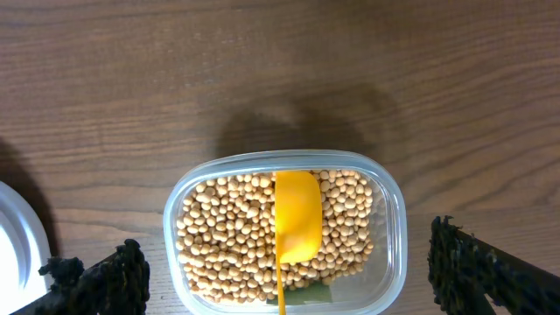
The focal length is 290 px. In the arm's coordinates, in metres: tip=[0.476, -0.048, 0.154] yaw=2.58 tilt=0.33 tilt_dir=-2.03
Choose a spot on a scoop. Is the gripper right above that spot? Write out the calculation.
Scoop: at (298, 222)
Spot straight below the gripper: (283, 192)
Offset right in the image ≈ 0.011 m
Offset up in the image ≈ -0.021 m
Image right, in the arm's axes = (cos(yaw), sin(yaw)) = (cos(2.58), sin(2.58)) = (-0.846, 0.533)
Image up, in the arm's axes = (-sin(yaw), cos(yaw)) = (-0.533, -0.846)
Move = offset right · image right + offset up · image up = 0.011 · (-0.846, 0.533) + (-0.021) · (-0.533, -0.846) = (0.002, 0.024) m
Goal = tip + move = (0.476, -0.048) + (0.002, 0.024) = (0.478, -0.024) m
Distance to move = √(0.002² + 0.024²) = 0.024 m
Lined up (within 0.02 m)? 0.024 ≥ 0.02, so no
